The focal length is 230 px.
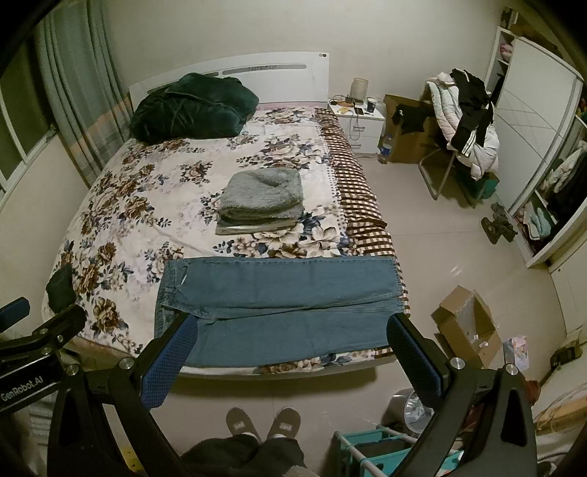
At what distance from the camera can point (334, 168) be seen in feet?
4.572

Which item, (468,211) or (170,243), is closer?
(170,243)

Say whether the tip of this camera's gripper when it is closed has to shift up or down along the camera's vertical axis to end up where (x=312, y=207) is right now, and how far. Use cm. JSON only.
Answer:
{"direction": "up", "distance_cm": 27.6}

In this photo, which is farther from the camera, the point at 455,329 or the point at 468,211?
the point at 468,211

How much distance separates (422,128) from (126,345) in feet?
10.232

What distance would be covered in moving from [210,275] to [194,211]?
443 mm

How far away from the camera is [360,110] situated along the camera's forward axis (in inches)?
81.17

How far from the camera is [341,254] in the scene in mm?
1043

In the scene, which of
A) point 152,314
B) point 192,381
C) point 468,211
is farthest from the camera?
point 468,211

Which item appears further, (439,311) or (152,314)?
(439,311)

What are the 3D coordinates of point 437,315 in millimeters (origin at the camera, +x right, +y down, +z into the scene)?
(1126, 497, 1452)

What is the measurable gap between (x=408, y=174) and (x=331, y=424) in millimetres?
2730

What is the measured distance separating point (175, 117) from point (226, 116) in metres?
0.456

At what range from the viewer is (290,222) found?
1.105 meters

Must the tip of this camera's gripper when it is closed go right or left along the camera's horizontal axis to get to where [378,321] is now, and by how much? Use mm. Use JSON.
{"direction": "right", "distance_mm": 353}

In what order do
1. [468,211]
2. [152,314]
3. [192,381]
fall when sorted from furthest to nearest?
1. [468,211]
2. [192,381]
3. [152,314]

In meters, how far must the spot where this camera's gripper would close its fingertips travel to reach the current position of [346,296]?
0.835

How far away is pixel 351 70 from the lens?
1894 millimetres

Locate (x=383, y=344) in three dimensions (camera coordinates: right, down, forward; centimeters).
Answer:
(36.2, 37.8, 80.8)

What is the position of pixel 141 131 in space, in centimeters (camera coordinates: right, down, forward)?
(-145.1, -114.1, 150.5)

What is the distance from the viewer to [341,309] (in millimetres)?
911

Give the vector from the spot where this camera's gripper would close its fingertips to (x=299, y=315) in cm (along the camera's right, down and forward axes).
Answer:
(1.9, 22.7, 77.4)

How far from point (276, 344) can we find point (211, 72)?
8.485 feet

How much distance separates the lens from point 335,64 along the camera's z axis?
1.831 meters

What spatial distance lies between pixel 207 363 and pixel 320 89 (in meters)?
2.708

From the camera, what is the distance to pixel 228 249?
1055 millimetres

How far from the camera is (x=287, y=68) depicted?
1.797 m
